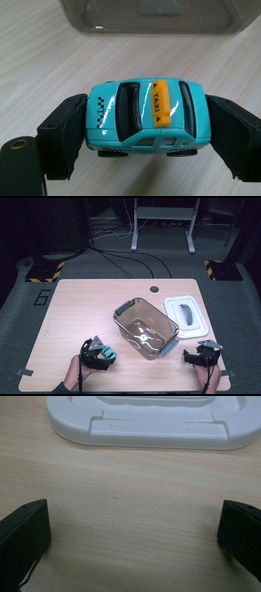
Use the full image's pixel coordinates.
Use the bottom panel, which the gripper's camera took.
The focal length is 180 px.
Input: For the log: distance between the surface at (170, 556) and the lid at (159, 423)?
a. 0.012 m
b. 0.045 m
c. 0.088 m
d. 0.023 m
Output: c
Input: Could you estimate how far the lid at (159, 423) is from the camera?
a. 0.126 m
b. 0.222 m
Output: a
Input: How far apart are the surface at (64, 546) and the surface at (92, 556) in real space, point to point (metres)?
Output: 0.016 m.
